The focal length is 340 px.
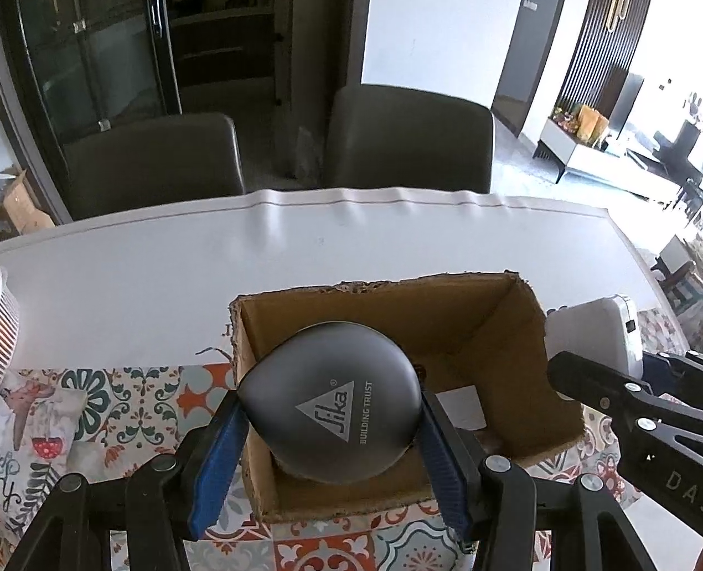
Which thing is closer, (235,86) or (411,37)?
(411,37)

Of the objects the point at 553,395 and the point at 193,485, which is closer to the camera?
the point at 193,485

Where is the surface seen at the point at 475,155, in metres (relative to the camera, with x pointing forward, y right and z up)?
(0.711, 0.288, 0.303)

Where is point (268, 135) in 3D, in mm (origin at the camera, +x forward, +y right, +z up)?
(2022, -525, 984)

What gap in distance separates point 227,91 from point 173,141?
2.626m

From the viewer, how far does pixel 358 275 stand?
0.452 meters

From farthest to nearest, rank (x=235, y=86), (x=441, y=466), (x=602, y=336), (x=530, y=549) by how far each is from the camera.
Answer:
(x=235, y=86), (x=602, y=336), (x=441, y=466), (x=530, y=549)

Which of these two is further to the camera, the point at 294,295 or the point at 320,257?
the point at 320,257

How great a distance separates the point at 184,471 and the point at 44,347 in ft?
1.516

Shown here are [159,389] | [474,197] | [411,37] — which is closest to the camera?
[159,389]

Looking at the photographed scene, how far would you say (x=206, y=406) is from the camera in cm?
32.1

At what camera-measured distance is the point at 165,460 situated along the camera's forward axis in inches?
2.75

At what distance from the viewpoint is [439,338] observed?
337 mm

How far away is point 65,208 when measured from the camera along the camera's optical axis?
131.2 centimetres

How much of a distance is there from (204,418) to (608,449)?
1.684ft

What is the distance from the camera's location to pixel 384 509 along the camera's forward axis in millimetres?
158

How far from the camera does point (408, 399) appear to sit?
0.101 m

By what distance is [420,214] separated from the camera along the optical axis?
1.787 feet

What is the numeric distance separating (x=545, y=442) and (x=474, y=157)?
0.657 metres

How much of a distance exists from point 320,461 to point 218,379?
285mm

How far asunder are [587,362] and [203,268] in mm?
440

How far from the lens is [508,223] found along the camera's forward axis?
1.858 feet

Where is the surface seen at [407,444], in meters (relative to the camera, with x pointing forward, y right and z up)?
(0.102, 0.019, -0.051)
